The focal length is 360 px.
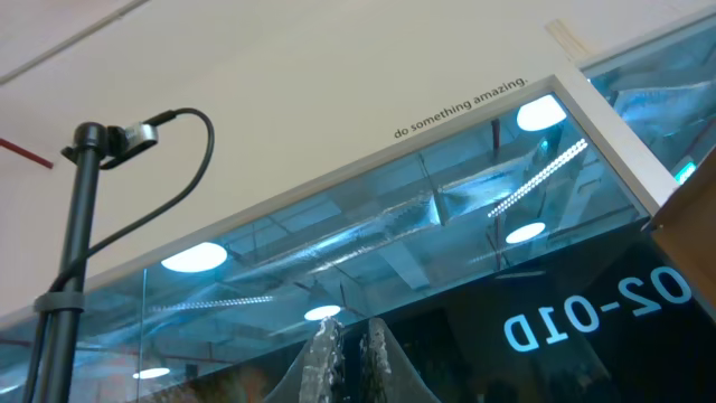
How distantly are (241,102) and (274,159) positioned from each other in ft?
1.115

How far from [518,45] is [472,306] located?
841mm

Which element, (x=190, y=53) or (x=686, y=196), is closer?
(x=686, y=196)

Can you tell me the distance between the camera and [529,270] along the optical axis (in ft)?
3.127

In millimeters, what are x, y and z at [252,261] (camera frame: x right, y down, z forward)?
(-392, 231, 1385)

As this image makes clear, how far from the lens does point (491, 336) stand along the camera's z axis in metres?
0.923

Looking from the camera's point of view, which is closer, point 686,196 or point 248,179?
point 686,196

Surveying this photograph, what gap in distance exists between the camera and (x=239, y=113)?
145.7 centimetres

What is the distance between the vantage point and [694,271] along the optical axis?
31.72 inches

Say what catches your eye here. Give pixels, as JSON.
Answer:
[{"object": "stand", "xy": [82, 204]}]

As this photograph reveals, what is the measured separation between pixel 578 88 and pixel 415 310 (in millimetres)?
803

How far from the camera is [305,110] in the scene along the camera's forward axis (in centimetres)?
135.0

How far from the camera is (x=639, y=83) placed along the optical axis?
1.226 meters

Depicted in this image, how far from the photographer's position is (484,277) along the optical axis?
3.230ft

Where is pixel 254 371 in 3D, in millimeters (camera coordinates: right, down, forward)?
(-320, 543, 1152)

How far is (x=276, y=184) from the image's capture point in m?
1.281

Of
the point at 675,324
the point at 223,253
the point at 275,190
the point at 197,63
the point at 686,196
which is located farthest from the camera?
the point at 197,63

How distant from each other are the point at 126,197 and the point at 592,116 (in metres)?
1.715
